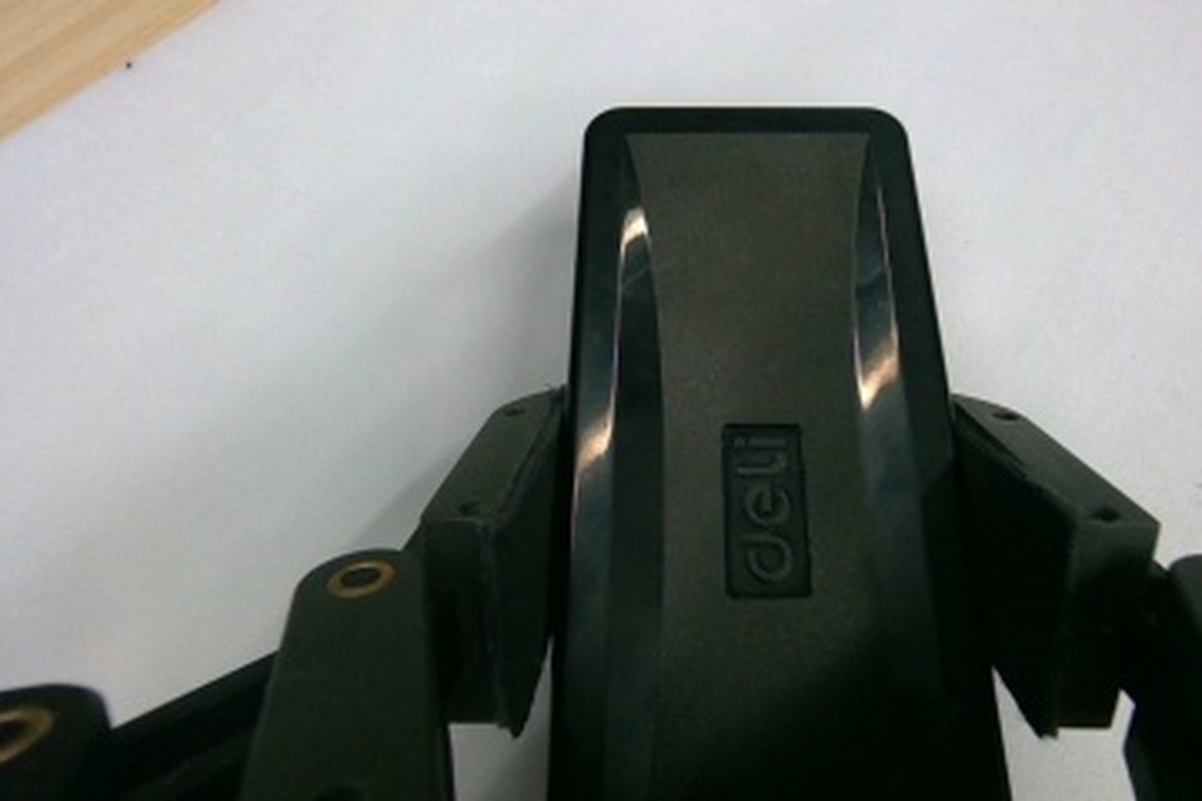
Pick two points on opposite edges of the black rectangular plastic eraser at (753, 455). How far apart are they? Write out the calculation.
Real span ≈ 4.4 cm
Edges: (569, 455), (949, 455)
Span in pixels = 949 − 569 = 380 px
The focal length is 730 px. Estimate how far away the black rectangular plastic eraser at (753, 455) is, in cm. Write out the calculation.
Distance from the camera = focal length × real span ÷ span in pixels = 730 × 4.4 ÷ 380 = 8.5 cm
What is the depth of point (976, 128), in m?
0.15
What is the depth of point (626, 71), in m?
0.16
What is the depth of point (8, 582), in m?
0.12
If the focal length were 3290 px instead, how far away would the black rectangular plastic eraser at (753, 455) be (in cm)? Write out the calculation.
Distance from the camera = focal length × real span ÷ span in pixels = 3290 × 4.4 ÷ 380 = 38.1 cm
